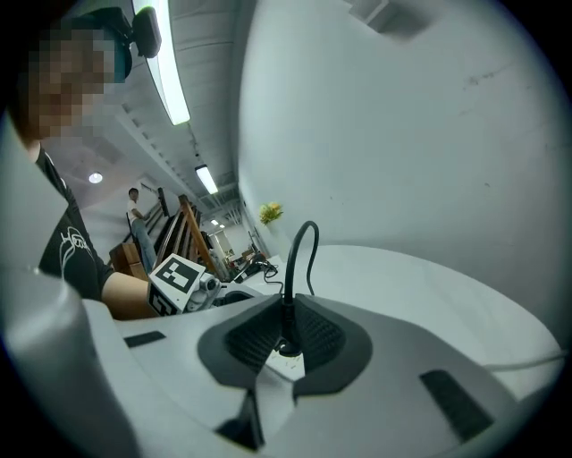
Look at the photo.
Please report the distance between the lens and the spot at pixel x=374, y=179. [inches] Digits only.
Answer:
13.7
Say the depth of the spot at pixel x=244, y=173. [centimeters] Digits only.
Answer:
196.3
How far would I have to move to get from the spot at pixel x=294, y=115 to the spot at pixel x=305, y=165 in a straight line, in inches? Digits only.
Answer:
9.6
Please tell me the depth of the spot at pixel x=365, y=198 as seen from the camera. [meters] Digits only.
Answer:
0.403
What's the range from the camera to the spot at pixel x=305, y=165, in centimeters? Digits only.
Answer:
62.1
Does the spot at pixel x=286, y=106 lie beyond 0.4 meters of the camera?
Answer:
Yes
